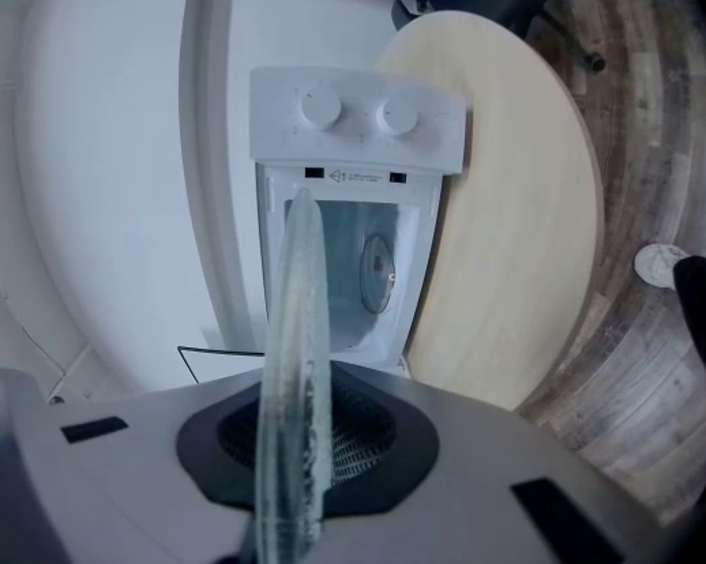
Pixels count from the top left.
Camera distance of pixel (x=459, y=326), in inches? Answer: ~10.6 inches
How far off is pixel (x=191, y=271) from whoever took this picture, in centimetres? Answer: ~85.7 centimetres
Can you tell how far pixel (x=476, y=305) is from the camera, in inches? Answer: ~9.5 inches
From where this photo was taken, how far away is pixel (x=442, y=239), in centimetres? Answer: ~29.6 centimetres
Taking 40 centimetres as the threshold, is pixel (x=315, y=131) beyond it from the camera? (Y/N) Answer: N
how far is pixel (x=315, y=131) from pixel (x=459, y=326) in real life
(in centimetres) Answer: ~29.0 centimetres
